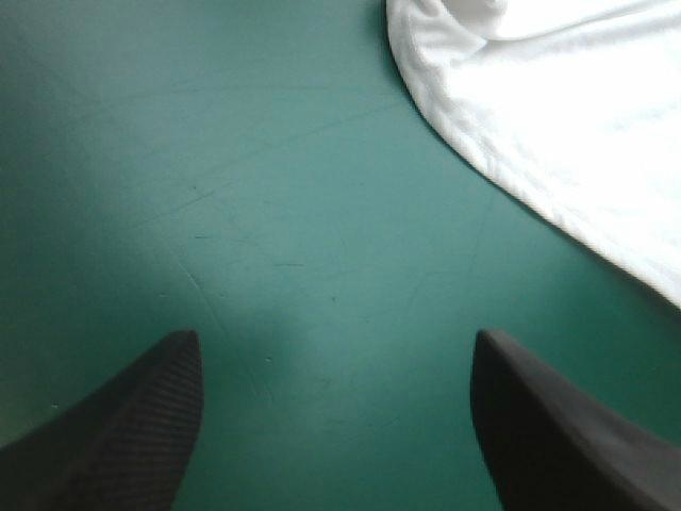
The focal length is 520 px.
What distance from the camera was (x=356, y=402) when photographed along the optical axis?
0.25 m

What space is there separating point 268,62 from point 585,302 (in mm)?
214

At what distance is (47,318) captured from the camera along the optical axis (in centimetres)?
22.5

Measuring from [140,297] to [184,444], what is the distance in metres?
0.14

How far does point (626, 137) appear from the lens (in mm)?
308

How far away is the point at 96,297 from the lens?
23.1 centimetres

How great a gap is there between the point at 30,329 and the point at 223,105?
13.1 cm

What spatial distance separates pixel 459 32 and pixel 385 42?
4.1 cm

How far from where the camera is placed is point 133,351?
0.758ft

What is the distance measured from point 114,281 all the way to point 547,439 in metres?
0.20

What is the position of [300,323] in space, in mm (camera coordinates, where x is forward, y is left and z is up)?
(252, 17, -45)

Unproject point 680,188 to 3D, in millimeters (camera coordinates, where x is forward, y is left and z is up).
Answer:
(315, -204, 24)

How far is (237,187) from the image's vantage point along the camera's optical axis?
0.25 m

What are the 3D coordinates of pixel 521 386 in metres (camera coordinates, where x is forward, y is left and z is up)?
(0.093, -0.032, -0.028)

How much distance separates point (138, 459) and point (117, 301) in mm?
160

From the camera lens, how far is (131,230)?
23.9 centimetres

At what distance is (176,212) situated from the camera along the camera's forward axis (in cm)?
24.5

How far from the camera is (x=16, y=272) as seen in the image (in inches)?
8.84
